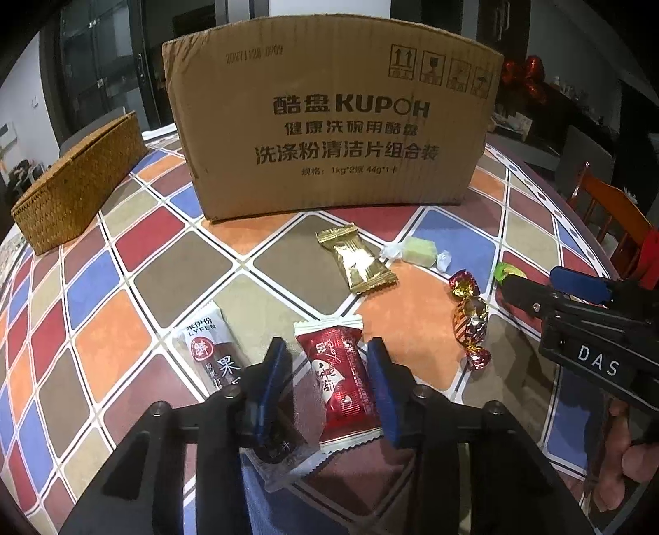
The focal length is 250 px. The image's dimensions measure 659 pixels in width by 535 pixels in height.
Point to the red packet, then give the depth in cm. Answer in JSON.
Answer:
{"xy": [342, 379], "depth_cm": 10.2}

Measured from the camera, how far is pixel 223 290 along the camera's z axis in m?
0.15

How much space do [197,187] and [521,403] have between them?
260mm

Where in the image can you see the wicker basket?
[78, 185]

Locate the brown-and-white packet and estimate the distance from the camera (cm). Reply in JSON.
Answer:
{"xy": [210, 350], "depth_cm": 11.1}

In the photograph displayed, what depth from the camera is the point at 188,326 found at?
12.0 cm

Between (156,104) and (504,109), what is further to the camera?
(504,109)

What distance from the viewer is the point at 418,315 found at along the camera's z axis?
142mm

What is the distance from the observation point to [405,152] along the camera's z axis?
0.532 ft

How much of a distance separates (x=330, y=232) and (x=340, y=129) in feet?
0.24

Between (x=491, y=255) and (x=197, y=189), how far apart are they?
23.4 cm

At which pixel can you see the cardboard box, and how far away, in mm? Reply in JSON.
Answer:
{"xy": [330, 124], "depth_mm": 141}

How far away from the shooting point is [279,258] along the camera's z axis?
0.17m

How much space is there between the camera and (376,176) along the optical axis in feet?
0.59

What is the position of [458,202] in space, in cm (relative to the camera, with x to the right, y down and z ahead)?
(12.5, -7.3, 20.9)

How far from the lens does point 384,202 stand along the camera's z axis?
201mm

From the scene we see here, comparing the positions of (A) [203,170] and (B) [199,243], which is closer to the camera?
(A) [203,170]

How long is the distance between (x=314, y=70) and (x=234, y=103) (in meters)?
0.05

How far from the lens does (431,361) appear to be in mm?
124

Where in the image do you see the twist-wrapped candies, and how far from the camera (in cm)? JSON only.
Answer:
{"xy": [470, 317], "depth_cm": 12.0}

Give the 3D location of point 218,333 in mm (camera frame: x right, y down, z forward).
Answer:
(-56, 28, 122)

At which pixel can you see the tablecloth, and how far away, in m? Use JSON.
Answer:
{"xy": [173, 284], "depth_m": 0.156}

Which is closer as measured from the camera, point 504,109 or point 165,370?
point 165,370
